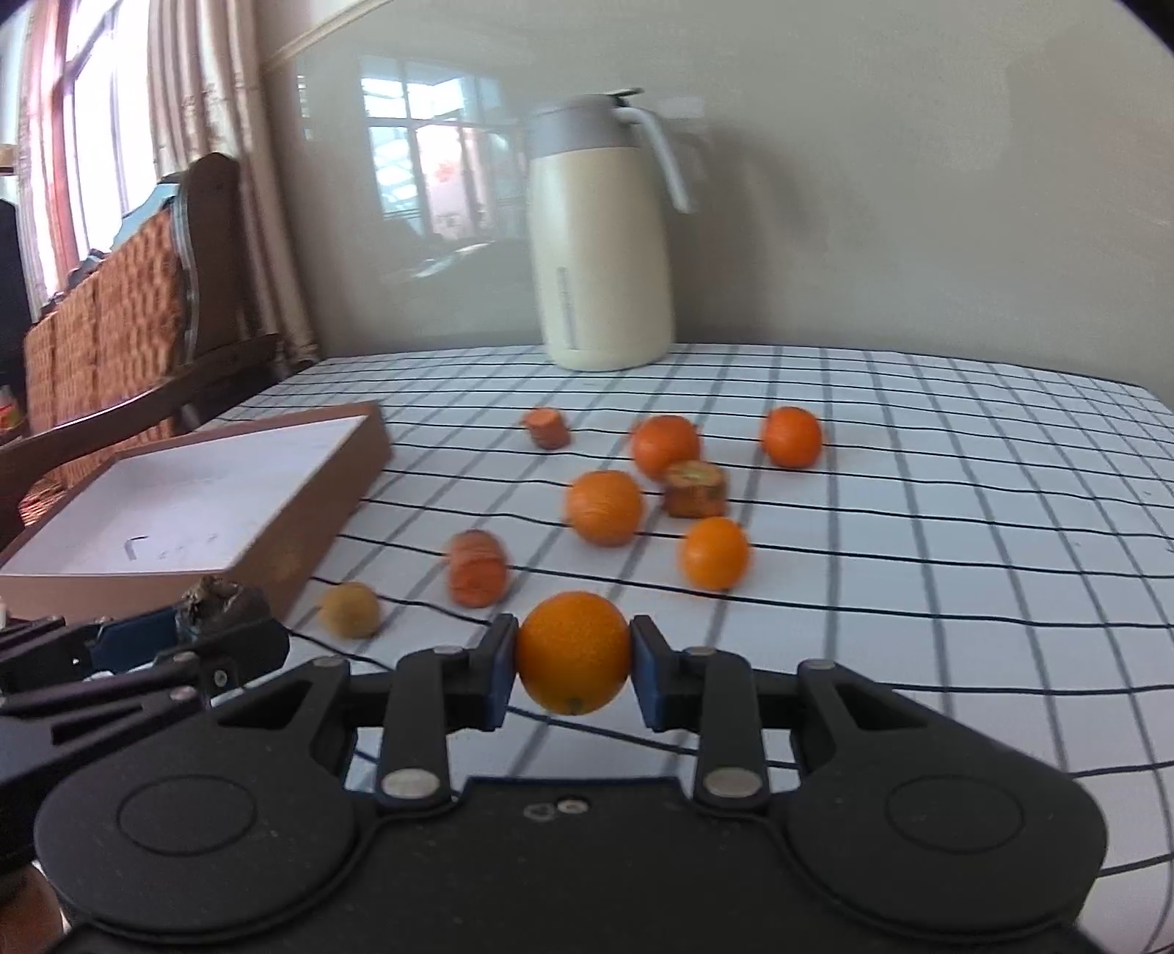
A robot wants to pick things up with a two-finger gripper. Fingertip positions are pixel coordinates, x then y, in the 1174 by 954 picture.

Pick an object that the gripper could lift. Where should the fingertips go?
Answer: [[303, 663], [410, 590]]

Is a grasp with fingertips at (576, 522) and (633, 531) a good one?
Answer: No

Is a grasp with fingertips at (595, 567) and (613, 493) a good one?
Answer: Yes

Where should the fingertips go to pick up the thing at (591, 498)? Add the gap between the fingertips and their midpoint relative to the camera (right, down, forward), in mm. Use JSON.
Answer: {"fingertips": [[549, 528], [666, 521]], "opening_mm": 59, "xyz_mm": [15, 13, 273]}

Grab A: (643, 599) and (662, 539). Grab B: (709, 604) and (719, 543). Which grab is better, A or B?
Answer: B

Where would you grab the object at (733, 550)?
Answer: [[638, 575], [790, 571]]

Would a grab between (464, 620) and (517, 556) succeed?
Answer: Yes

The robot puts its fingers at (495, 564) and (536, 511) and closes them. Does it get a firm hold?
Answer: No

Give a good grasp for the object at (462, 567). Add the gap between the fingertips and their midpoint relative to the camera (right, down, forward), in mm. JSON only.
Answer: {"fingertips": [[431, 597], [534, 567]], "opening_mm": 50, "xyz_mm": [-43, 38, 247]}

